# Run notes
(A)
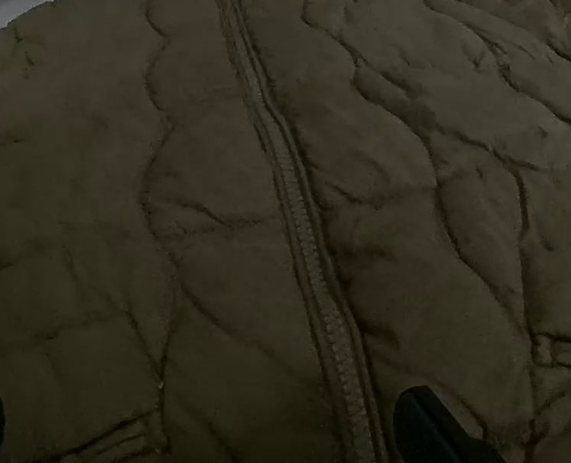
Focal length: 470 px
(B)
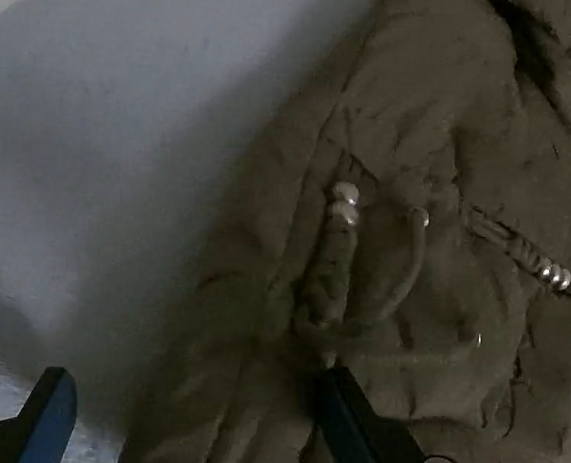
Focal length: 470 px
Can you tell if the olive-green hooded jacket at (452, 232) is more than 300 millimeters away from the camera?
No.

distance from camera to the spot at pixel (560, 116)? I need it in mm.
271 millimeters.

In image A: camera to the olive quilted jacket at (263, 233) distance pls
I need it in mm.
163 millimeters.

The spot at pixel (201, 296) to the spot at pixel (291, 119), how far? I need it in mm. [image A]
91 millimeters.

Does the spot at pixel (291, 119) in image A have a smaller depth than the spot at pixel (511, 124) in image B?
Yes.

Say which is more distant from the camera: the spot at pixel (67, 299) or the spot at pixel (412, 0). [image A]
The spot at pixel (412, 0).

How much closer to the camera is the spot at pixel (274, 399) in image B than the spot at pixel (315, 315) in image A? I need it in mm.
22 millimeters.

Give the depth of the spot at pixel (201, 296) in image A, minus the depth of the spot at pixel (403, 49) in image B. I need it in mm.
-48 millimeters.

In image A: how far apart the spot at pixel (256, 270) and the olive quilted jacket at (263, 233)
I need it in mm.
15 millimeters.

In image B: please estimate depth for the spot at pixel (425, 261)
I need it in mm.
161 millimeters.

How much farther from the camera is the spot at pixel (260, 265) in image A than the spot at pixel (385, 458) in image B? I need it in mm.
71 millimeters.

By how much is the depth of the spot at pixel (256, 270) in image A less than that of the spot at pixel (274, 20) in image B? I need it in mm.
77 millimeters.

